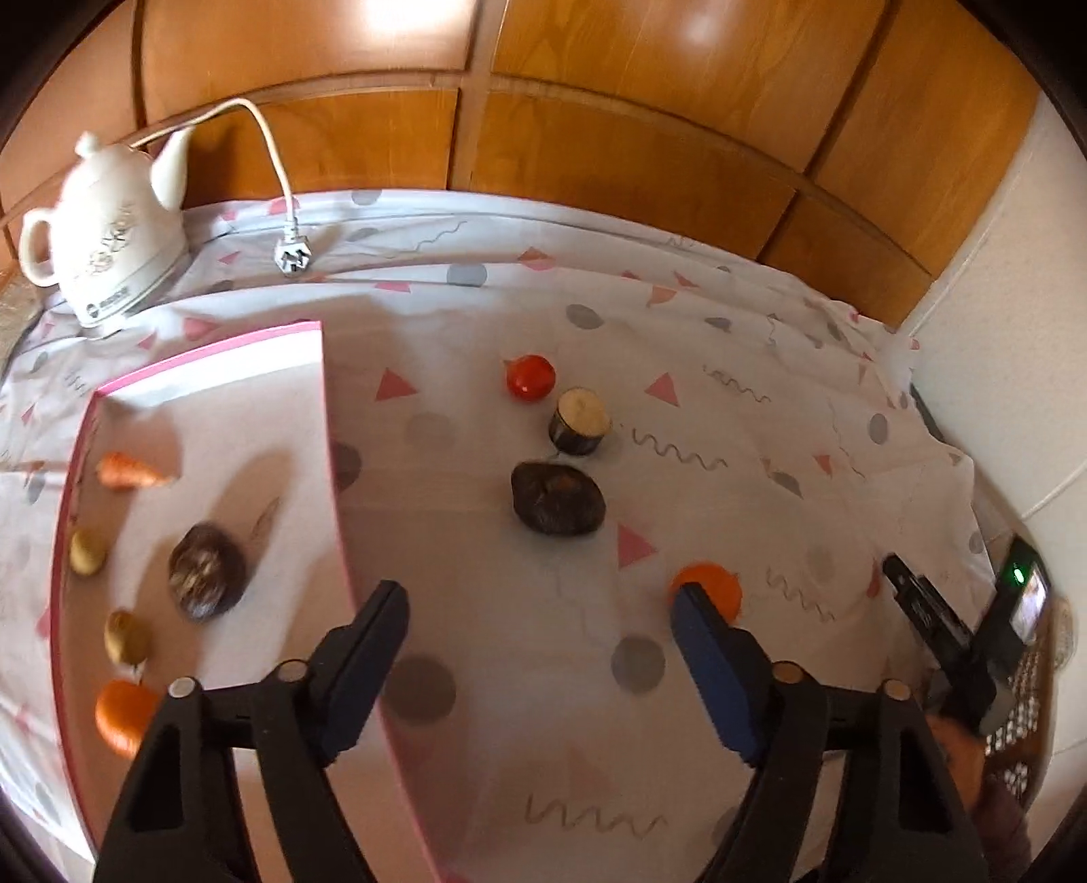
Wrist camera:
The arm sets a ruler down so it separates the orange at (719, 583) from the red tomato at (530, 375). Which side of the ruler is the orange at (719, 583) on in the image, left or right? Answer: right
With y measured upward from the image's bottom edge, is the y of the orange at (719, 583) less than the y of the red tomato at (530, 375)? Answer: yes
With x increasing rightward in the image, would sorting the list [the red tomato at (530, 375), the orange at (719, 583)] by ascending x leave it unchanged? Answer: yes
